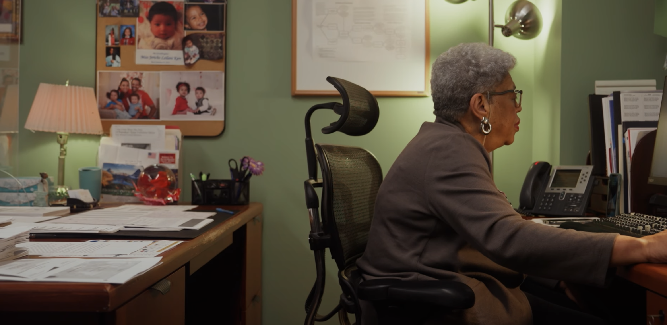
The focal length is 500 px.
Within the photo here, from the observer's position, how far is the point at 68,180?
2550mm

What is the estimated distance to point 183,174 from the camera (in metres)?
2.53

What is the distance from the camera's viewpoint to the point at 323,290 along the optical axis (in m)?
1.37

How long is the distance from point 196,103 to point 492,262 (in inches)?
69.0

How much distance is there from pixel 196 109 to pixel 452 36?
4.28 ft

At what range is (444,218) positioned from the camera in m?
1.13

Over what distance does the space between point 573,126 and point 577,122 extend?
0.02 meters

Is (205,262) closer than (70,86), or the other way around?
(205,262)

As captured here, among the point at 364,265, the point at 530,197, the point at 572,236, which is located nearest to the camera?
the point at 572,236

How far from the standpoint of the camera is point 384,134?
2.48 meters

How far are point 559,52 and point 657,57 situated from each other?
40cm

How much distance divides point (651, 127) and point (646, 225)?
0.76 meters

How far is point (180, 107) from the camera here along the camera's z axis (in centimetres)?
252

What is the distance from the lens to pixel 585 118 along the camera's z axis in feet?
7.03

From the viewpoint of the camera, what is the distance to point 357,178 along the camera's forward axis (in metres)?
1.48

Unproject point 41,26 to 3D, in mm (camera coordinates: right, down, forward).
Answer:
(-1430, -667, 2594)

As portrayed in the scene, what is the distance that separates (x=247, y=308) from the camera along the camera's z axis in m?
2.09

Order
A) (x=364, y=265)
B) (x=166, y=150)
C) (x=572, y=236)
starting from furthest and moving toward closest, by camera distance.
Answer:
(x=166, y=150) > (x=364, y=265) > (x=572, y=236)

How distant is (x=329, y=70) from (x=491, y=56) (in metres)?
1.25

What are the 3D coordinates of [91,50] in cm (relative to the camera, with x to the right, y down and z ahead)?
(-118, -55, 257)

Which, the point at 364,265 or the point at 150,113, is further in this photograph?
the point at 150,113

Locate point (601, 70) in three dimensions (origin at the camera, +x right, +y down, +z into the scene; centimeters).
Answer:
(117, -40, 214)

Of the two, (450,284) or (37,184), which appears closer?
(450,284)
